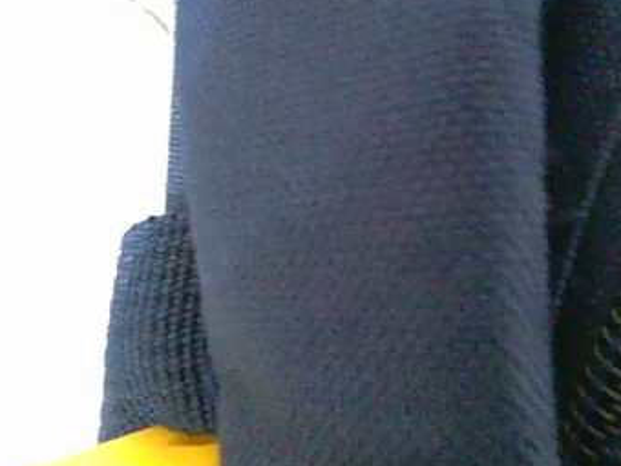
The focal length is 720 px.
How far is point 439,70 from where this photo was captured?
0.051 m

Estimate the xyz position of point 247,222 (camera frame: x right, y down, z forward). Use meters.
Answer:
(-0.005, -0.001, 0.061)

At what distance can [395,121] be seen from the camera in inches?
2.09

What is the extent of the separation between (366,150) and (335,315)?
0.013m

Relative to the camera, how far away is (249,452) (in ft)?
0.209

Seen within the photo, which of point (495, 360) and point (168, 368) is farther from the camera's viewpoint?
point (168, 368)

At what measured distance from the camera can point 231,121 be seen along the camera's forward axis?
2.44 inches

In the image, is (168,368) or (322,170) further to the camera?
(168,368)

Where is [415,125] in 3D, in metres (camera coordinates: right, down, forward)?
(0.008, -0.008, 0.052)

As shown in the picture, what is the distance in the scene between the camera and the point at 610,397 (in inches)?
2.15

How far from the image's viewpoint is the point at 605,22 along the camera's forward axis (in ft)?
0.176

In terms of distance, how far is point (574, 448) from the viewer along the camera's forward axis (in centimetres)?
5.6

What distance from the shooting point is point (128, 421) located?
0.083m

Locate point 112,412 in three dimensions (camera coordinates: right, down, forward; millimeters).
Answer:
(-22, 20, 83)

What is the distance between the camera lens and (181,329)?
78mm

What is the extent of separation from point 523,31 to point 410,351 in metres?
0.025
